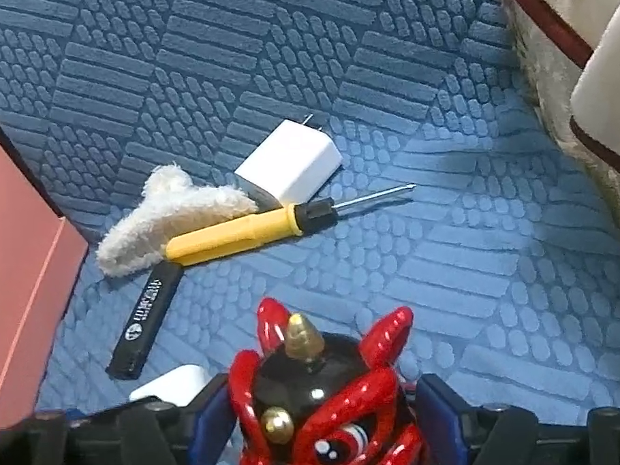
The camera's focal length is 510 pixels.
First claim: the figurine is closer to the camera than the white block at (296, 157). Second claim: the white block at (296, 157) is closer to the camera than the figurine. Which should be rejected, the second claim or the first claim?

the second claim

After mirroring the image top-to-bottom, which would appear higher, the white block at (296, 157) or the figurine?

the figurine

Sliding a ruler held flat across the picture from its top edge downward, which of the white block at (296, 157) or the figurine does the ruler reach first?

the white block

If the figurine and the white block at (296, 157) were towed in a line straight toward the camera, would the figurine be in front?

yes

